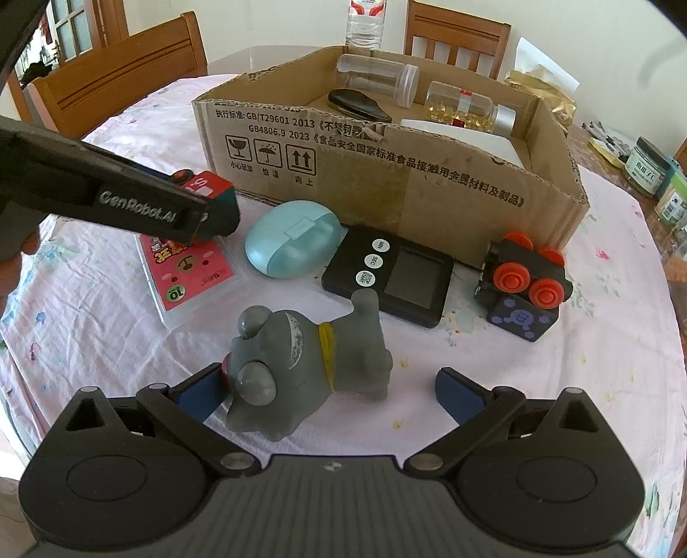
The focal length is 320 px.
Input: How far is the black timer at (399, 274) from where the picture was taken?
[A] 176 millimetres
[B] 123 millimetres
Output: A
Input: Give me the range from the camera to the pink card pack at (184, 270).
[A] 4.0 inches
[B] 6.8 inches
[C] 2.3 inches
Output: B
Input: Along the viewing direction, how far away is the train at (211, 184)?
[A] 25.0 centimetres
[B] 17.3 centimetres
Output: B
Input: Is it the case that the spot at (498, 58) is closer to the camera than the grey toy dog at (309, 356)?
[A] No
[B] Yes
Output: A
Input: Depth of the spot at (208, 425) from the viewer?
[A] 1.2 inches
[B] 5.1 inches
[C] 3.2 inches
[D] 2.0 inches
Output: B
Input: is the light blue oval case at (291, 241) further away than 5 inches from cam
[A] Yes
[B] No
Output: A
